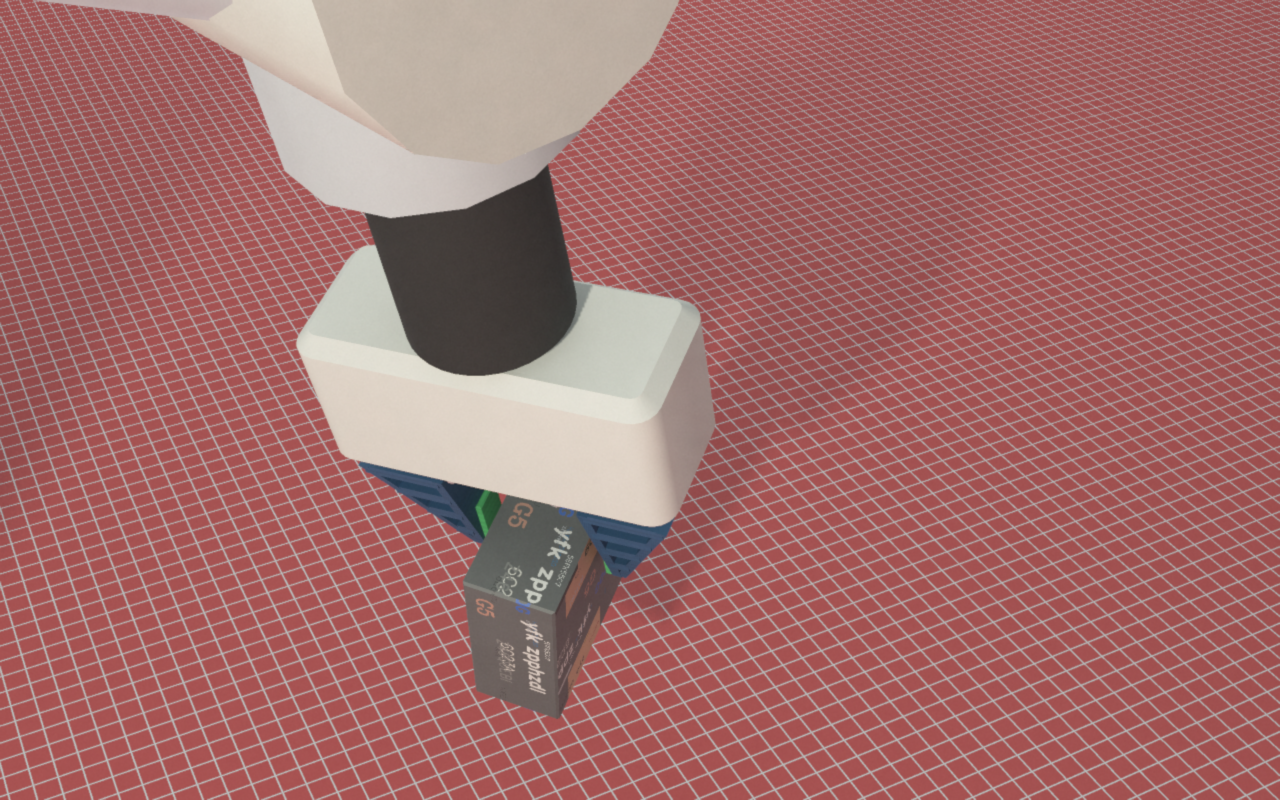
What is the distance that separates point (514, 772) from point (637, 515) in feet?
0.612

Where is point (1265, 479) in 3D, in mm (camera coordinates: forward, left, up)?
(759, -283, -36)

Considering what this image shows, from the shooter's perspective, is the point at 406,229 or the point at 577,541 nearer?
the point at 406,229

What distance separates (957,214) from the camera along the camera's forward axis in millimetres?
956

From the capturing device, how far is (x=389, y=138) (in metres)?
0.330

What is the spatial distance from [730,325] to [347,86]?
562 millimetres

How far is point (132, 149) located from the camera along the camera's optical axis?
1.019 m

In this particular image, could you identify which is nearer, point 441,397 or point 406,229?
point 406,229

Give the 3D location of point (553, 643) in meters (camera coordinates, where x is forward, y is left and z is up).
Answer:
(0.511, 0.026, -0.074)

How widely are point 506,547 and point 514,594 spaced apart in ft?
0.055

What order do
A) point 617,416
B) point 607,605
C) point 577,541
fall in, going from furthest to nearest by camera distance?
point 607,605, point 577,541, point 617,416

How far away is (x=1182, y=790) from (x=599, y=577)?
236 millimetres

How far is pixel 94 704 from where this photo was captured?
64.5 centimetres

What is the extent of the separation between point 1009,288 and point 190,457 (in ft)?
1.410

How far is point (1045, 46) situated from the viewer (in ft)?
3.757

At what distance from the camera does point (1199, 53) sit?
44.74 inches

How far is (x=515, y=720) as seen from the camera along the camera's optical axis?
0.638 meters

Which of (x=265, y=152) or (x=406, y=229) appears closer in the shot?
(x=406, y=229)

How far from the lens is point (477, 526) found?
538 millimetres

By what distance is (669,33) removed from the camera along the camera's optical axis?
3.811 feet

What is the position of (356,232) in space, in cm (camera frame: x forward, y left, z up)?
(93.8, 15.9, 9.4)

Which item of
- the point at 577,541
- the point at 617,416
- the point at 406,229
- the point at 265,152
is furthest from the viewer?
the point at 265,152

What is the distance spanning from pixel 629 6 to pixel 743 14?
862 mm
